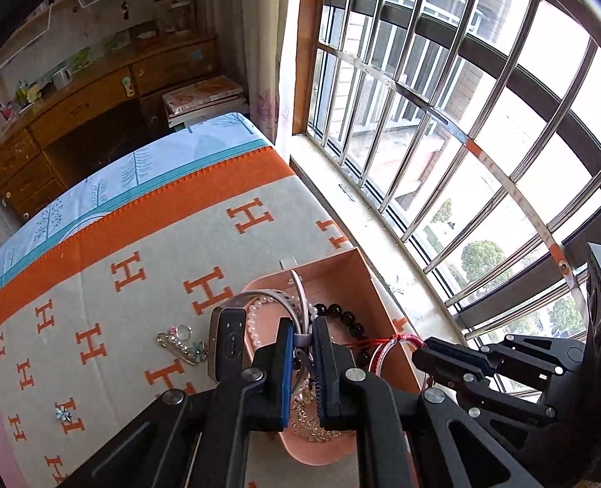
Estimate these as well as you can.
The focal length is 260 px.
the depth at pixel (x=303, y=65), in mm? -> About 717 millimeters
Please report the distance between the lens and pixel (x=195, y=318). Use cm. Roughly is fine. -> About 25 centimeters
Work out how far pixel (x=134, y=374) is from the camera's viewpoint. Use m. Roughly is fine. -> About 0.20 meters
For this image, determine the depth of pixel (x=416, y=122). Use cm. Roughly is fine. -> About 53 centimeters
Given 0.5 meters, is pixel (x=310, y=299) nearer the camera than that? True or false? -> True
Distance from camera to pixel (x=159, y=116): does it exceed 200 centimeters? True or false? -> False
